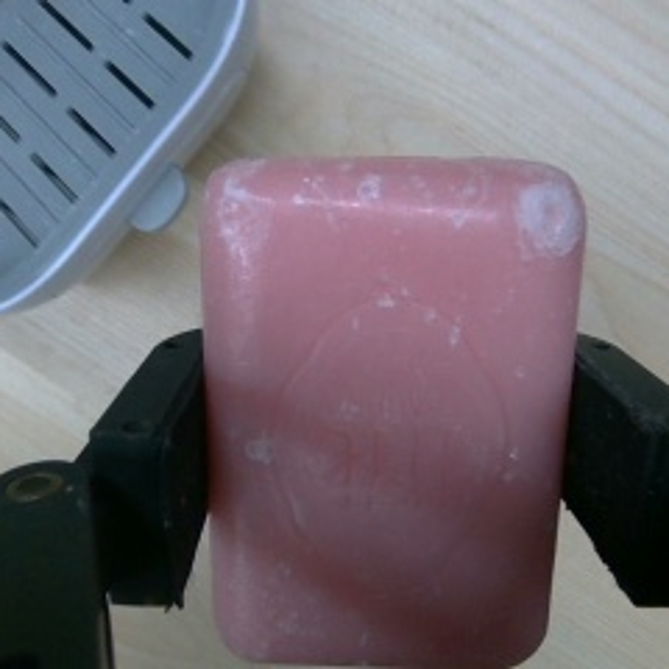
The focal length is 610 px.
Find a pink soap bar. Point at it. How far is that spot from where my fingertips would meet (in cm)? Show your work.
Where the fingertips would meet: at (375, 369), depth: about 11.2 cm
Pink soap bar: at (391, 263), depth: about 7.6 cm
Ahead = object depth - fingertip depth = 7.6 - 11.2 = -3.6 cm
Right of the fingertips: about -0.1 cm
Down from the fingertips: about -1.5 cm
Straight-line distance = sqrt(ahead^2 + right^2 + down^2) = sqrt((-3.6)^2 + (-0.1)^2 + (-1.5)^2) = 3.9 cm
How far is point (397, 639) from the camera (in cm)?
8.5
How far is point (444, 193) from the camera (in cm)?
7.5
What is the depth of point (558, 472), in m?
0.08
